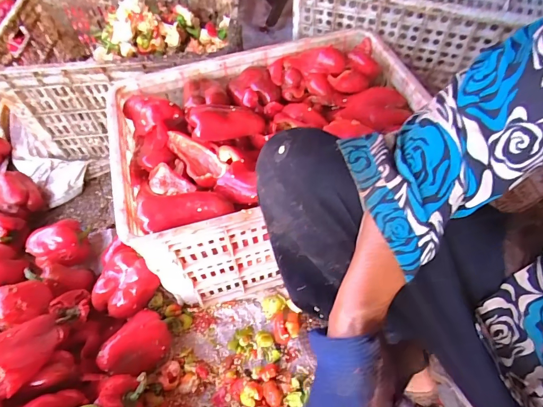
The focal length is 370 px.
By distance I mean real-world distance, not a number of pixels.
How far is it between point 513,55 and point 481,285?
0.21 m

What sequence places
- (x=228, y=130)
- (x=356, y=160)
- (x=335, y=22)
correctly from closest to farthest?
(x=356, y=160), (x=228, y=130), (x=335, y=22)

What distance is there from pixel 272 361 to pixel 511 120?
543 millimetres

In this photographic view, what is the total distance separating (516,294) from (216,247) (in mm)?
375

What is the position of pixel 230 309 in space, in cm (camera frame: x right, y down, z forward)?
(-7.8, 20.3, 71.3)

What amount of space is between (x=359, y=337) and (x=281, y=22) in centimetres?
125.8

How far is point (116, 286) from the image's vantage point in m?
0.65

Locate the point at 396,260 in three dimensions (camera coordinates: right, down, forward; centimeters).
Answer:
(10.0, 4.6, 29.6)

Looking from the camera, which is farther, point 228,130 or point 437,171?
point 228,130

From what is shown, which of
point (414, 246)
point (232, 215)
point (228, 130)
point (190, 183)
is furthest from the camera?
point (228, 130)

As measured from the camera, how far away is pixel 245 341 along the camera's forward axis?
67.8 centimetres

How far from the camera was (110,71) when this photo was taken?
744mm

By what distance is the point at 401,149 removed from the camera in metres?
0.32

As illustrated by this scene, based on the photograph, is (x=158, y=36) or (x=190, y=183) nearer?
(x=190, y=183)

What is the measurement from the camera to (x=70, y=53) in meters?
1.05

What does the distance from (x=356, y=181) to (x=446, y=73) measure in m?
0.57

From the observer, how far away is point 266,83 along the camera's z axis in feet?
2.23

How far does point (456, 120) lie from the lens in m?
0.30

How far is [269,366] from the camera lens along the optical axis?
2.121ft

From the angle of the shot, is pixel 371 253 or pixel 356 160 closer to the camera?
pixel 371 253

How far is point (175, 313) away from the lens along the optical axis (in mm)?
687

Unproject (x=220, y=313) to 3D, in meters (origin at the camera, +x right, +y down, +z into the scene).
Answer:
(-0.098, 0.211, 0.710)

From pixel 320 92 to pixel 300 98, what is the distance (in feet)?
0.14
